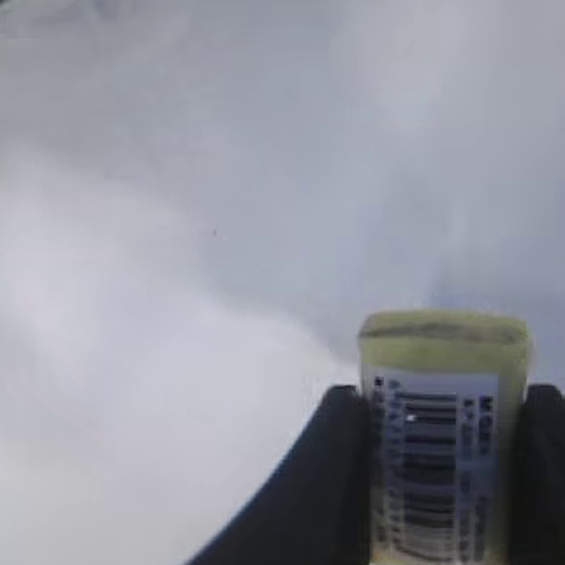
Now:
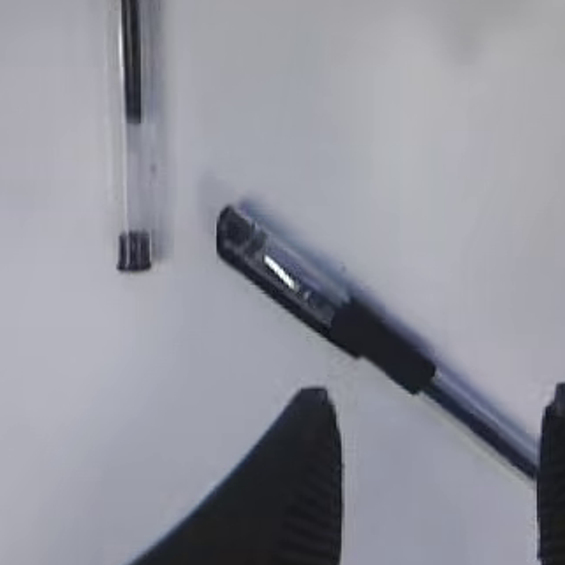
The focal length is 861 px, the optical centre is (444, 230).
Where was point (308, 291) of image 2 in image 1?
out of view
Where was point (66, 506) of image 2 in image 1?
out of view
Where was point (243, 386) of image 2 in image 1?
out of view
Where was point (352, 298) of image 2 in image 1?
out of view
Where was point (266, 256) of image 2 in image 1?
out of view
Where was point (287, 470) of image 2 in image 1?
on the gripper
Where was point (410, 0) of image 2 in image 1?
out of view
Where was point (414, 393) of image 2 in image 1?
out of view
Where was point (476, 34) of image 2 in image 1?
out of view
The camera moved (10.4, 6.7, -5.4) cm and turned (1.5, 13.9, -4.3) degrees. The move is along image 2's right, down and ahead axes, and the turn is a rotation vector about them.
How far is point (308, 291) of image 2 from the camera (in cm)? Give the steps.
Same point in image 1: out of view, so can't triangulate
Depth ≈ 21.5 cm
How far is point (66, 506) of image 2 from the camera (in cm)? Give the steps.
Same point in image 1: out of view, so can't triangulate
Depth ≈ 22.6 cm
